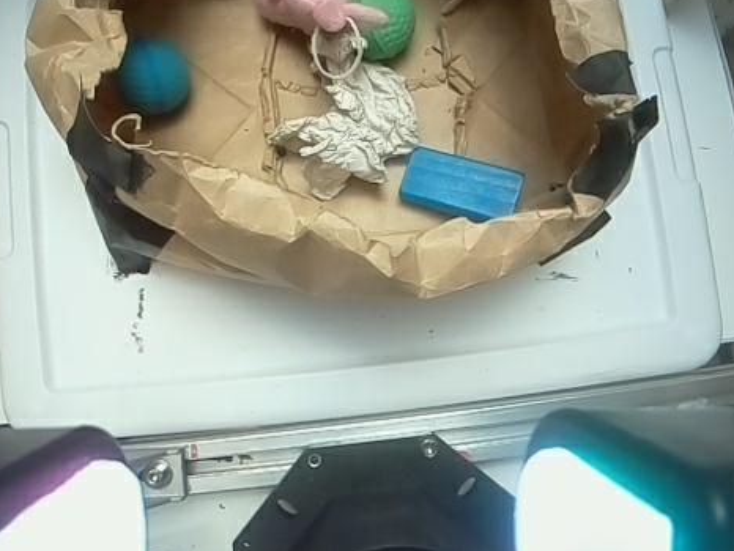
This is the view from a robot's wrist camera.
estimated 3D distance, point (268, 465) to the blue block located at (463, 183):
0.187 metres.
